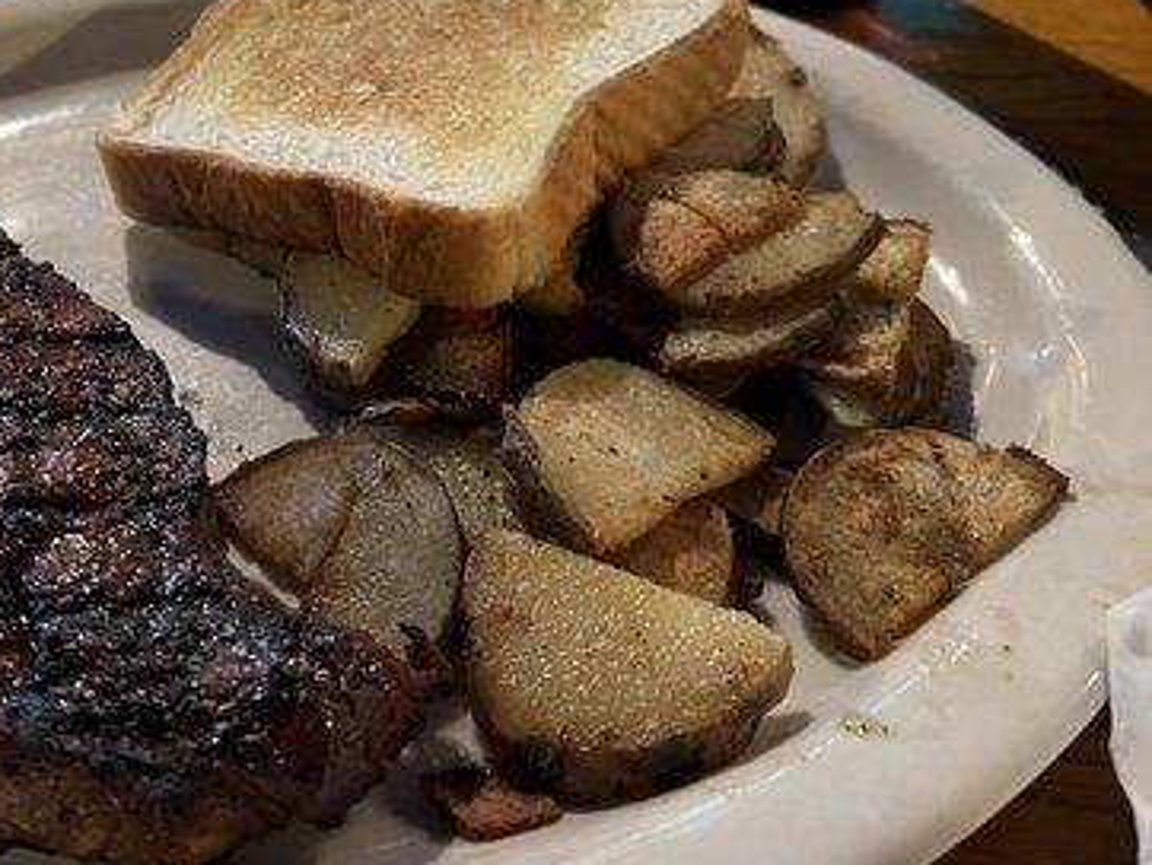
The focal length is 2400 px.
The crispy potato piece at (609,672) — depth in cm?
=> 43.6 centimeters
Before I do anything, I need to know how wide the crispy potato piece at (609,672) is. Give it in cm.
=> 4.1 centimeters
So how far away from us is the toasted bread crust in this picture in cm?
=> 51.3 centimeters
